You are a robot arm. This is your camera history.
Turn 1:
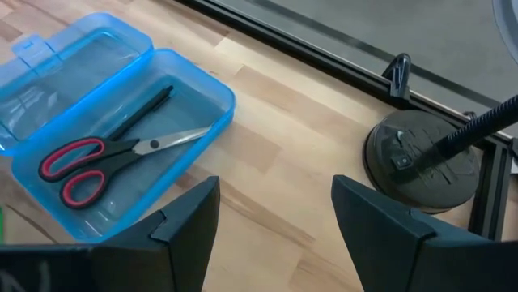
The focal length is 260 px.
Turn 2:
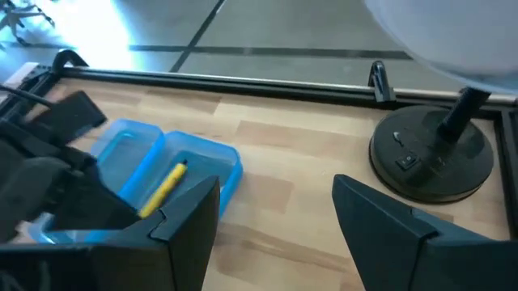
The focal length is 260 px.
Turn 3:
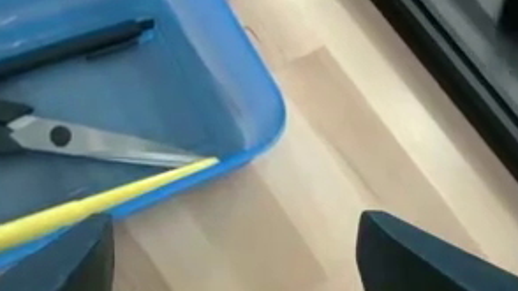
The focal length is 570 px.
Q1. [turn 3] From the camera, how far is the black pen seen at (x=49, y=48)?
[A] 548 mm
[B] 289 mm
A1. [B] 289 mm

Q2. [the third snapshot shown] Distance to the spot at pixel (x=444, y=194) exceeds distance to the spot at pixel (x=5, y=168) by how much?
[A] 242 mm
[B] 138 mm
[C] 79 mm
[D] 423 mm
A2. [C] 79 mm

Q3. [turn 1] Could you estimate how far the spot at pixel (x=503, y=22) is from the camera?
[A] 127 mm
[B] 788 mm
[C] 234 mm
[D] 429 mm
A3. [A] 127 mm

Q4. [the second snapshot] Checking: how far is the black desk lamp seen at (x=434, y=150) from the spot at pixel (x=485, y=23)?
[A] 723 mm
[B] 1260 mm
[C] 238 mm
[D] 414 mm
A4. [C] 238 mm

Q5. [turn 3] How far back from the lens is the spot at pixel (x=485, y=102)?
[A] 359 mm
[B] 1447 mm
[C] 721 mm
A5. [A] 359 mm

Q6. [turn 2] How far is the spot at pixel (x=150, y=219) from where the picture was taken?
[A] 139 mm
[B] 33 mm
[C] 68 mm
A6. [C] 68 mm

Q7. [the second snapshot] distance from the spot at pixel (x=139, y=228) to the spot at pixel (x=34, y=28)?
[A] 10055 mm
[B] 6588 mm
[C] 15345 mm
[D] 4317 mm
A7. [D] 4317 mm

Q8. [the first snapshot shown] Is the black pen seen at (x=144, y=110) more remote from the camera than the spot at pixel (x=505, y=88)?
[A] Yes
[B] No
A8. [B] No

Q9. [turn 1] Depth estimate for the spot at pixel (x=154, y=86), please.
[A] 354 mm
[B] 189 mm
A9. [A] 354 mm

